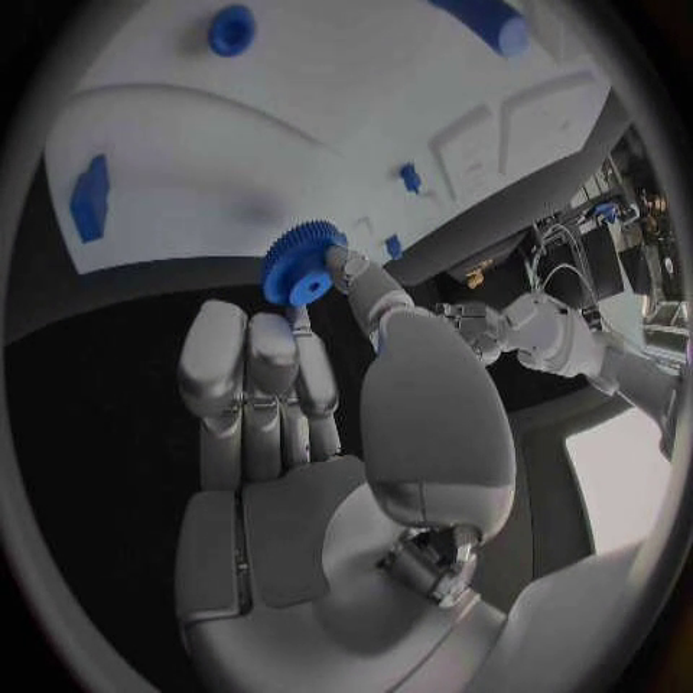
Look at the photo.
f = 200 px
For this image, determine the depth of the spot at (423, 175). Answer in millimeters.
roughly 142 millimeters

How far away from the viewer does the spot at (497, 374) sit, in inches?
roughly 78.9 inches

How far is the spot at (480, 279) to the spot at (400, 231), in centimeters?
roughly 179.9 centimeters

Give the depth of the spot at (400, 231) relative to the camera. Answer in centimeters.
roughly 23.6 centimeters

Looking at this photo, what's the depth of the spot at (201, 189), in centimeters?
roughly 8.3 centimeters

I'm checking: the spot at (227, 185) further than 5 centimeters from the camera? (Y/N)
Y

